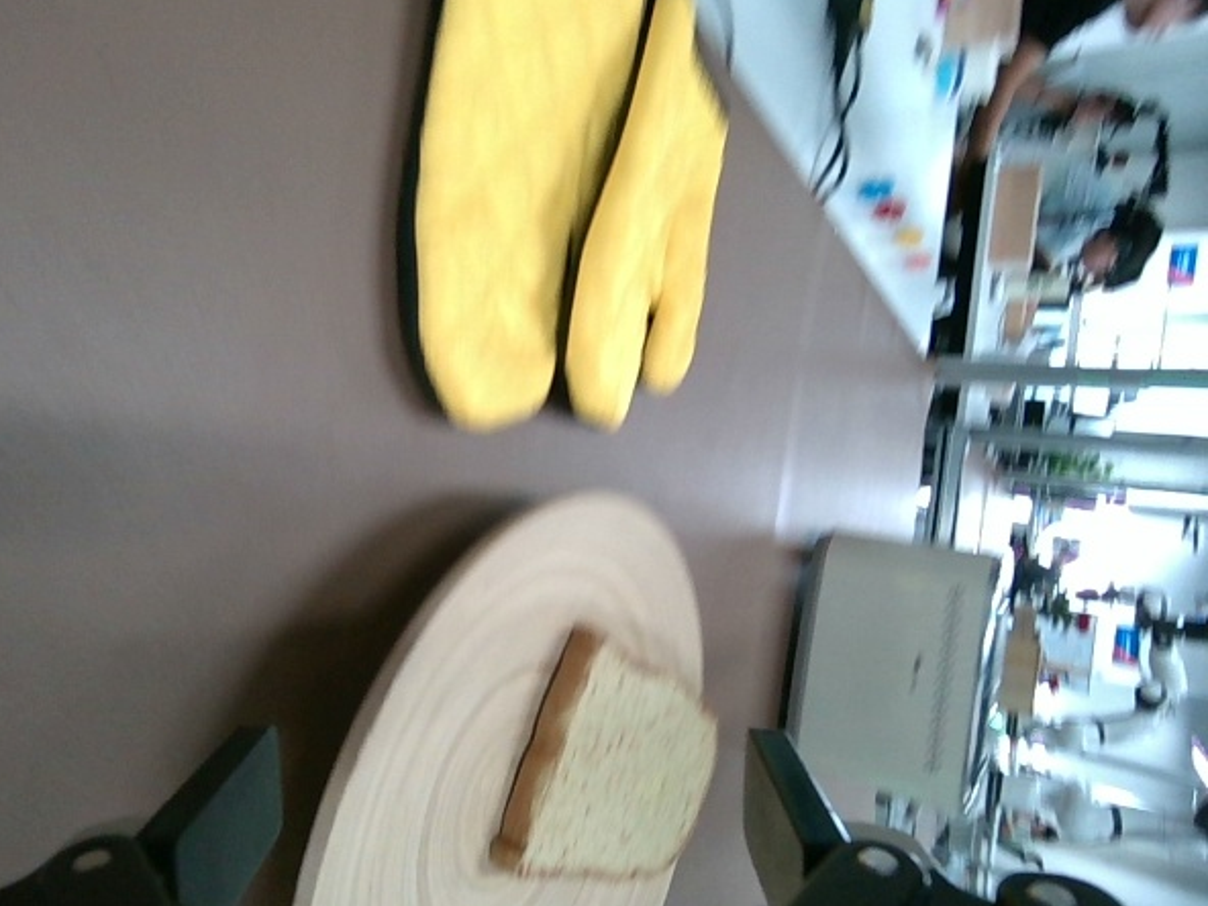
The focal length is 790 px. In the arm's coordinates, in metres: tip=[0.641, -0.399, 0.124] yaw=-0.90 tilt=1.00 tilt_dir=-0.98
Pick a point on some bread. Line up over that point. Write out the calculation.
Bread: at (617, 768)
Where the gripper would land: (172, 659)
Error right in the picture ≈ 0.201 m
Error up in the picture ≈ -0.121 m
Picture right, in the arm's axes = (cos(yaw), sin(yaw)) = (cos(-0.90), sin(-0.90)) = (0.622, -0.783)
Picture up, in the arm's axes = (-sin(yaw), cos(yaw)) = (0.783, 0.622)
Move = error right * picture right + error up * picture up = 0.201 * (0.622, -0.783) + (-0.121) * (0.783, 0.622) = (0.030, -0.233) m
Target = tip + move = (0.641, -0.399) + (0.030, -0.233) = (0.671, -0.632) m
Distance to move = sqrt(0.030^2 + (-0.233)^2) = 0.235 m
Lined up already (within 0.02 m)? 0.235 >= 0.02, so no
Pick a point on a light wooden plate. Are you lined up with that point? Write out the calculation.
Light wooden plate: at (398, 876)
Where the gripper would land: (172, 659)
Error right in the picture ≈ 0.065 m
Error up in the picture ≈ -0.104 m
Picture right, in the arm's axes = (cos(yaw), sin(yaw)) = (cos(-0.90), sin(-0.90)) = (0.622, -0.783)
Picture up, in the arm's axes = (-sin(yaw), cos(yaw)) = (0.783, 0.622)
Move = error right * picture right + error up * picture up = 0.065 * (0.622, -0.783) + (-0.104) * (0.783, 0.622) = (-0.041, -0.116) m
Target = tip + move = (0.641, -0.399) + (-0.041, -0.116) = (0.600, -0.515) m
Distance to move = sqrt((-0.041)^2 + (-0.116)^2) = 0.123 m
Lined up (within 0.02 m)? 0.123 >= 0.02, so no
